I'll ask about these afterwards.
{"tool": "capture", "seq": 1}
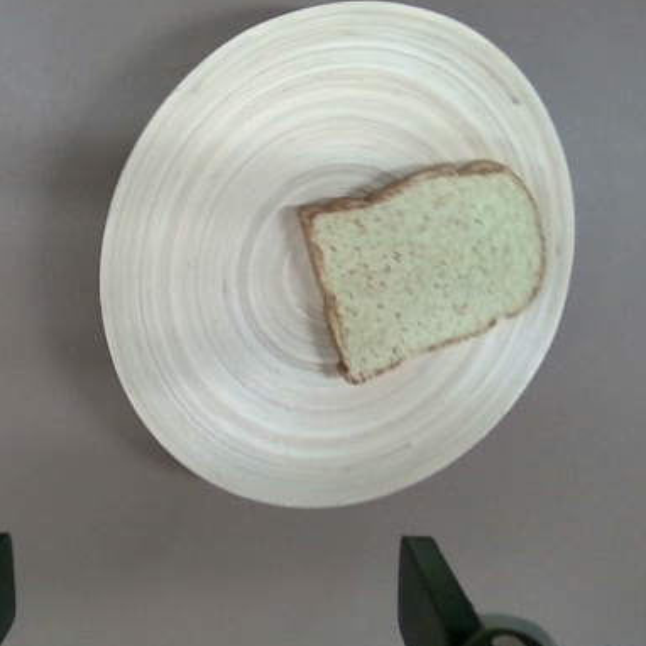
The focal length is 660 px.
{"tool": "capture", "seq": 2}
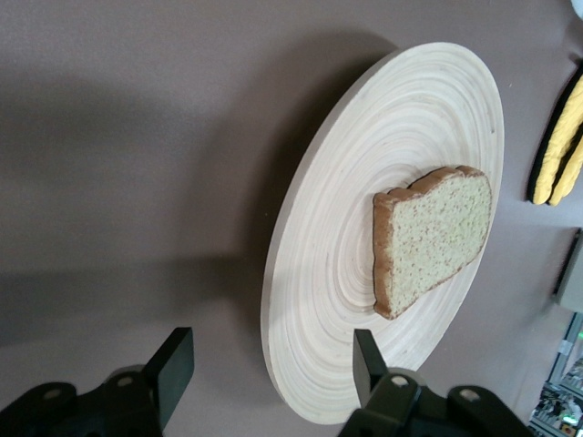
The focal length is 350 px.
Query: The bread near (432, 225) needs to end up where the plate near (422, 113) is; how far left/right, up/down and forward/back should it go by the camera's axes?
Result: Left by 0.9 in, up by 3.4 in and back by 1.6 in
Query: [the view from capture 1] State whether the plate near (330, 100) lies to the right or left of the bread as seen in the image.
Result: Left
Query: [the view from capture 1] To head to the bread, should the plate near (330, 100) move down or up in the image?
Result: Down
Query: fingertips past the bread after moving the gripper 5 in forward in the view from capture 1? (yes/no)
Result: No
